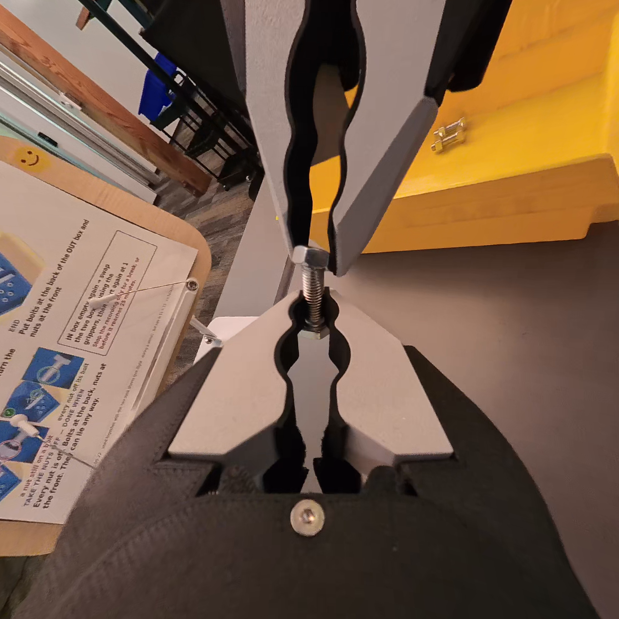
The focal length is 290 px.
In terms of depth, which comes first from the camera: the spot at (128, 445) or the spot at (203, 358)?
spot at (128, 445)

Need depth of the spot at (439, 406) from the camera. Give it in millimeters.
73

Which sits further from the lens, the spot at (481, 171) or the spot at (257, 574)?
spot at (481, 171)

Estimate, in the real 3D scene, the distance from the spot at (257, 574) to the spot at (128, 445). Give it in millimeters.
42

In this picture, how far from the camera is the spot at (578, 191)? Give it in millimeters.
186

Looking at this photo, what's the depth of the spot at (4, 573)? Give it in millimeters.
2391

